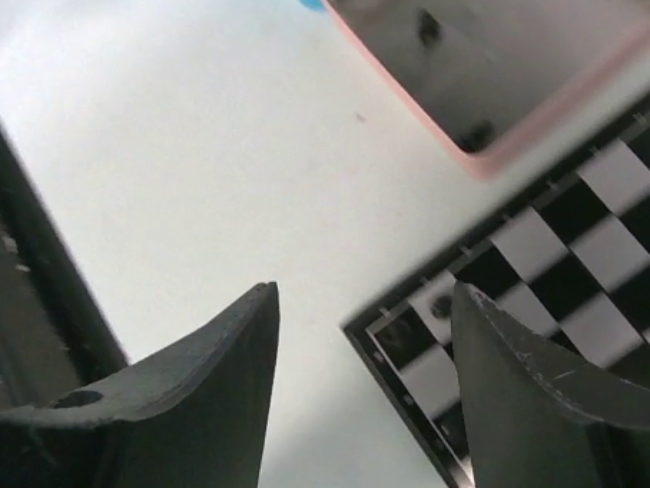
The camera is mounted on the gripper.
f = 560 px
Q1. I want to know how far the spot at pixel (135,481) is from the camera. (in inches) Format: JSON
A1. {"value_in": 2.4}

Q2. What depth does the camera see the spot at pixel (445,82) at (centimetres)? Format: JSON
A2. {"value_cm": 36.8}

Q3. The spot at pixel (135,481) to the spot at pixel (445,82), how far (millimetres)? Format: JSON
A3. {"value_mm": 350}

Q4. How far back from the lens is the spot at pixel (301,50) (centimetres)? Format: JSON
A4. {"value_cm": 41.3}

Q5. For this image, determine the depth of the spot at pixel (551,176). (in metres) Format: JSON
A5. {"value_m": 0.328}

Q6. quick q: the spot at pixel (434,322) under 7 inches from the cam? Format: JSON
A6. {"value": false}

